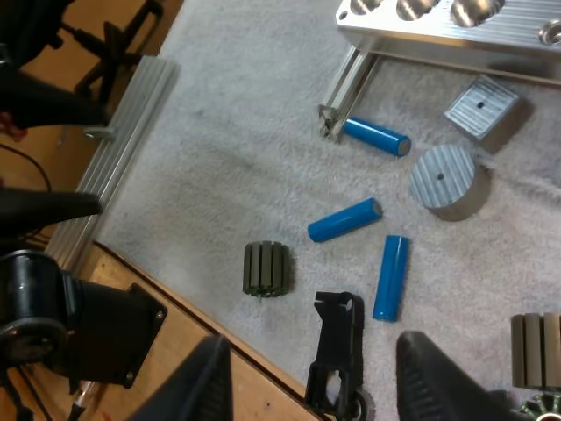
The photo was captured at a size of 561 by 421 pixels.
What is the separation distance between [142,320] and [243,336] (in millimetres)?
138

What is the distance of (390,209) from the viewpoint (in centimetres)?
43.5

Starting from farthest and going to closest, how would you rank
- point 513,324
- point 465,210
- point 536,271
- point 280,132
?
point 280,132 > point 465,210 > point 536,271 > point 513,324

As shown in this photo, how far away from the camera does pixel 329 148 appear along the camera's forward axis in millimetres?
501

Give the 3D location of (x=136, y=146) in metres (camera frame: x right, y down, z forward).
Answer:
(-0.204, -0.098, 0.725)

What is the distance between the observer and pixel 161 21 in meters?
2.400

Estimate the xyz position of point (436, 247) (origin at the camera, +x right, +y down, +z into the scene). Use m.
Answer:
(0.111, 0.021, 0.398)

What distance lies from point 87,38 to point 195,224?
1991mm

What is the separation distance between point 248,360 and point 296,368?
0.188ft

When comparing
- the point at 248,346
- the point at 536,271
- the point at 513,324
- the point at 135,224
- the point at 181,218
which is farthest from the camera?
the point at 135,224

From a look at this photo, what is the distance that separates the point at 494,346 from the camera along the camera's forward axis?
0.349 metres

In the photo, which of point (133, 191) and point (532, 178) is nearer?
point (532, 178)

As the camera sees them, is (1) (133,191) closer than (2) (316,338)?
No

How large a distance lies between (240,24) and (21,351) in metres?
0.445

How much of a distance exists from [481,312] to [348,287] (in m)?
0.110

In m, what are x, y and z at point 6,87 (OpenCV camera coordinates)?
(-0.182, -0.086, 0.349)

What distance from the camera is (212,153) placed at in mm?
615

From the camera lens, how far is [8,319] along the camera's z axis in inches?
17.96

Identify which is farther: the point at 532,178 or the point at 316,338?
the point at 316,338

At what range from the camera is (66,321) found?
50.0cm

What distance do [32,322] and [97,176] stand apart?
12.53 inches

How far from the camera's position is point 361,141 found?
47.7cm

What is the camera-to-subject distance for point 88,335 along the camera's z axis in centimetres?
52.1
